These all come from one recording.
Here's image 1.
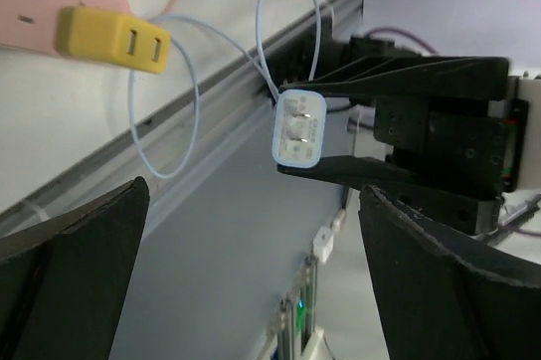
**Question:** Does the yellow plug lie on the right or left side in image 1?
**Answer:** left

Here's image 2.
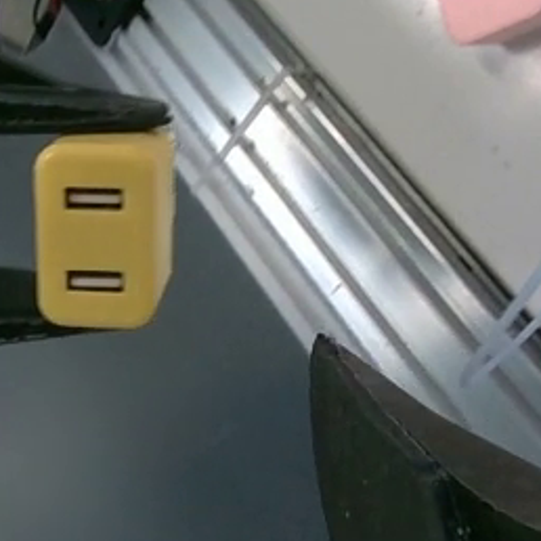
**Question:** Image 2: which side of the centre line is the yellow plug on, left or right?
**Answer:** left

